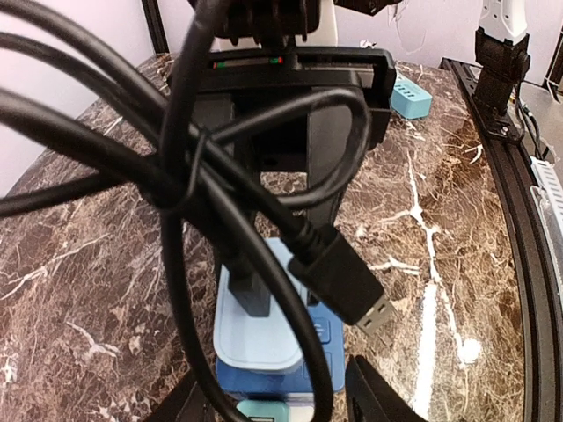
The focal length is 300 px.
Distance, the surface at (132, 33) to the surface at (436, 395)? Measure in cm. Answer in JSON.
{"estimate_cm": 88.3}

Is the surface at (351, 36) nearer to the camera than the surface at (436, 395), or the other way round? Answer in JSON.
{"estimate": "surface at (436, 395)"}

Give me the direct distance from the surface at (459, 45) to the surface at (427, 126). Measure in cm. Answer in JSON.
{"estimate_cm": 36.3}

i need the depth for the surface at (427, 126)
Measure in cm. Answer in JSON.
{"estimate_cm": 37.9}

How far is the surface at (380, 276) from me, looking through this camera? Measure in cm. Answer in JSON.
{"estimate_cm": 24.5}

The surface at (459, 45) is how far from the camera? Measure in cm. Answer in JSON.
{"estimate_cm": 52.7}

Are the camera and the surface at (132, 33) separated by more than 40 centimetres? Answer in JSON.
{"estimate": true}

